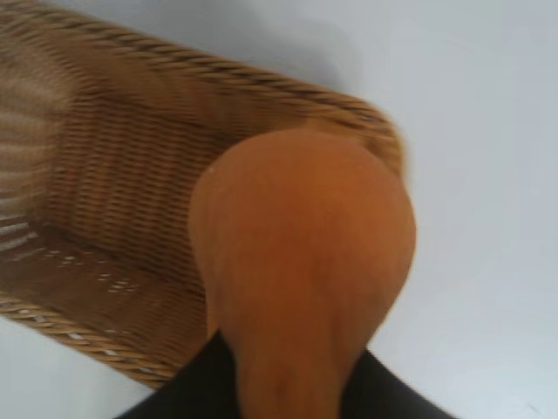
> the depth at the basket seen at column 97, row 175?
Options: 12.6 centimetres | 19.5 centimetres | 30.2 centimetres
30.2 centimetres
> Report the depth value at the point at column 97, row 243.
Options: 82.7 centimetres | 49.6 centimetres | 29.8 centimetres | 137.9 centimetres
29.8 centimetres
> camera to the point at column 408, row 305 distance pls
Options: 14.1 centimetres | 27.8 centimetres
27.8 centimetres
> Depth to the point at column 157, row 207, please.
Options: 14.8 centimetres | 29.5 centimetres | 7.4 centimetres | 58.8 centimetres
29.5 centimetres
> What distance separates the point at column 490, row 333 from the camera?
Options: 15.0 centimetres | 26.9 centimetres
26.9 centimetres
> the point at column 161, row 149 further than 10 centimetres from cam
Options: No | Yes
Yes
